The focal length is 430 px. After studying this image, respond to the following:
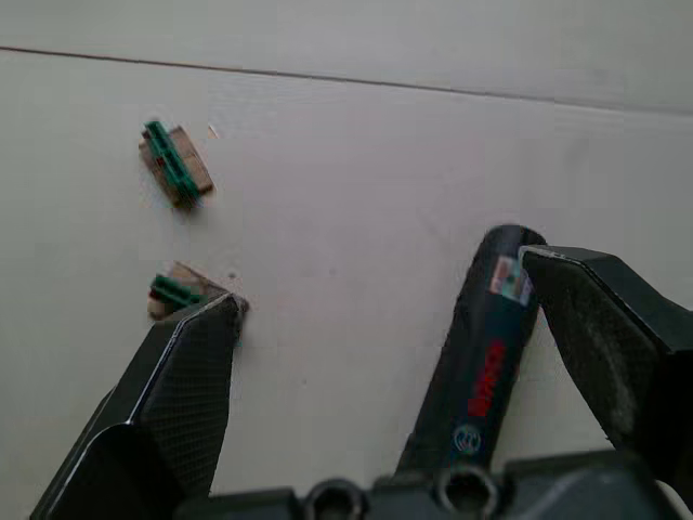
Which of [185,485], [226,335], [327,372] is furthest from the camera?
[327,372]

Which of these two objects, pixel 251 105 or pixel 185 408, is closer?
pixel 185 408

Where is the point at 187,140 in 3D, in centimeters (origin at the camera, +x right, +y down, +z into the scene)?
(-8.9, -6.6, 23.6)

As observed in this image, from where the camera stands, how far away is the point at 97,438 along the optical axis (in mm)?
58

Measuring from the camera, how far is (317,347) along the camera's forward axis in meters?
0.213

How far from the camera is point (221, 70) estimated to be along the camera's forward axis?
255 mm

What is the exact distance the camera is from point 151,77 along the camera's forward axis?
0.814 feet

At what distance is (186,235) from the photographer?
0.224 metres

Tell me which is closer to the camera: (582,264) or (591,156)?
(582,264)

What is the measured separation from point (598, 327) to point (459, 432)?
0.396 ft

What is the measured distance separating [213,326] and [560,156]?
9.90 inches

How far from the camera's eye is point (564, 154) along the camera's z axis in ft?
0.871

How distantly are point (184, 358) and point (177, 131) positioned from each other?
197 millimetres

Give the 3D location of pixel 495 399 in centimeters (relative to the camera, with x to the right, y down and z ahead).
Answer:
(6.4, 6.1, 18.2)

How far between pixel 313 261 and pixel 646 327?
0.177 m

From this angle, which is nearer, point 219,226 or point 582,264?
point 582,264

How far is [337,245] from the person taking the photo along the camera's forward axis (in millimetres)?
231

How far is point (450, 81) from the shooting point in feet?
0.895

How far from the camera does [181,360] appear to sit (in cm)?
7.3

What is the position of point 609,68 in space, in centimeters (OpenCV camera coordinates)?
(18.2, -13.2, 29.1)

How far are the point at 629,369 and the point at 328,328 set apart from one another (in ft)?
0.531

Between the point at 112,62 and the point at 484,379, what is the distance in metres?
0.270

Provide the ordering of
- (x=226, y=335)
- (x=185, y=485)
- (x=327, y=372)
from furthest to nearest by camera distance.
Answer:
(x=327, y=372)
(x=226, y=335)
(x=185, y=485)
